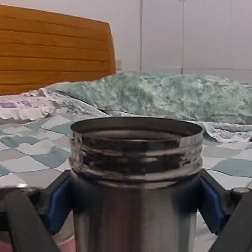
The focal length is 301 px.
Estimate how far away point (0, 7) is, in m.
1.480
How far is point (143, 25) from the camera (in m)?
2.583
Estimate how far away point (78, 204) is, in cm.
11.5
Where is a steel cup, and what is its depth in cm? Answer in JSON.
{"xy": [136, 189], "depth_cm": 10.4}
